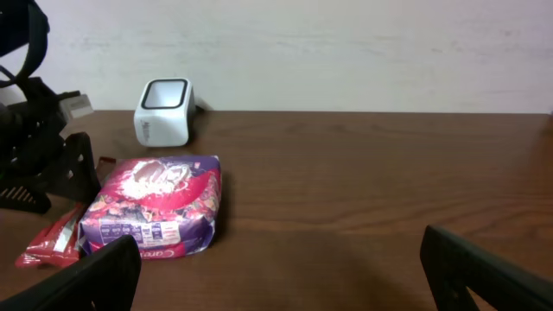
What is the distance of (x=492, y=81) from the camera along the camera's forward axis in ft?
1.828

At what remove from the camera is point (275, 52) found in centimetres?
54.5

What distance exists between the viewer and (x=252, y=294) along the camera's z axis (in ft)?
0.831

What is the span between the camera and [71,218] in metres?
0.289

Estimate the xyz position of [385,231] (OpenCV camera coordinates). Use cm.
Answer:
(12.6, 8.7, 31.4)

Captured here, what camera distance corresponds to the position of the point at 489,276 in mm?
65

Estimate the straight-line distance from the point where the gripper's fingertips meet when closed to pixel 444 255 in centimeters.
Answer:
5.2

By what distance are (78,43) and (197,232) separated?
0.517 meters

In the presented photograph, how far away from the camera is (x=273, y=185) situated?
39.0 cm

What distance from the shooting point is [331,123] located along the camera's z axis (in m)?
0.552

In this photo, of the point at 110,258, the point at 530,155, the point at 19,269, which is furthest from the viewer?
the point at 530,155

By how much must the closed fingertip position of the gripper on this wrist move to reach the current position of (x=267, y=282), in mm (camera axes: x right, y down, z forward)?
(-6, 86, 169)

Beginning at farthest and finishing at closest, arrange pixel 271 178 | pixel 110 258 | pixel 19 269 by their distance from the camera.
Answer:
pixel 271 178 → pixel 19 269 → pixel 110 258

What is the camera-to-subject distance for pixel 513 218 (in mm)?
326

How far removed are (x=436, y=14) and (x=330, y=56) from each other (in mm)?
198

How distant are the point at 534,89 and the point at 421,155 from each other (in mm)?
339

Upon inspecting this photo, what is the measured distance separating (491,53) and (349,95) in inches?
10.75

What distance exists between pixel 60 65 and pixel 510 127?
0.911 m

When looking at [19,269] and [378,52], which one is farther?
[378,52]

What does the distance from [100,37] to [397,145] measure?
59.4cm

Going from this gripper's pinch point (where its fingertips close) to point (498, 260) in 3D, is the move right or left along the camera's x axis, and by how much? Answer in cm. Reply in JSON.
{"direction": "right", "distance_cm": 5.5}

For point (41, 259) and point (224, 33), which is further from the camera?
point (224, 33)

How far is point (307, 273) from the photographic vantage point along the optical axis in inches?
10.66

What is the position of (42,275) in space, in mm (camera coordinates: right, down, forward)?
(-228, 119, 273)

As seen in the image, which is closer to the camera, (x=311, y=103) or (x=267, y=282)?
(x=267, y=282)

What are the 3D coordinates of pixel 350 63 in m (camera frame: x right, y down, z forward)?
(0.150, -0.178, 0.550)

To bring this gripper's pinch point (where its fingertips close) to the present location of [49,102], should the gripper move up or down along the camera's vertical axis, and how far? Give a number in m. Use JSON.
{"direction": "up", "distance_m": 0.086}
